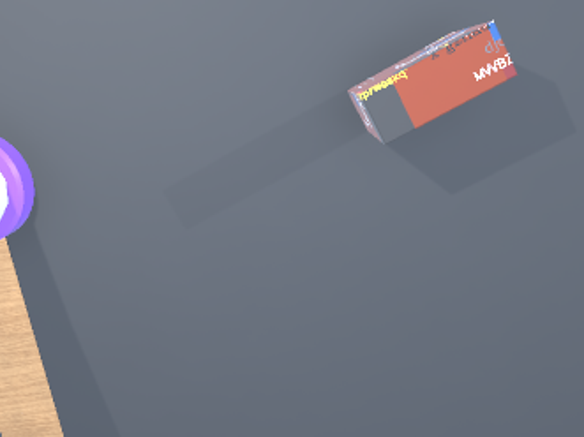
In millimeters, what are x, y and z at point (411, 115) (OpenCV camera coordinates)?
(70, -60, 325)

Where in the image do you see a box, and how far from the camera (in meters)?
(433, 81), 0.320 meters

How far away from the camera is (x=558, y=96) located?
16.15 inches

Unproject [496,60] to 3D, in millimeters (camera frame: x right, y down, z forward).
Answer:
(116, -89, 316)

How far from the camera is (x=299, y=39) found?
40.3cm

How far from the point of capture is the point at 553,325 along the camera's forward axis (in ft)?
1.493

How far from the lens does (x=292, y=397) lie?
47.6 centimetres

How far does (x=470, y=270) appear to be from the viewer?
44.5cm

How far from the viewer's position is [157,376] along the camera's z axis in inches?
18.65

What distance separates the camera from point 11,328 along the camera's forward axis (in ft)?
3.858

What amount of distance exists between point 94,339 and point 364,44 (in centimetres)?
32.5

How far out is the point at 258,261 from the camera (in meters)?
0.446
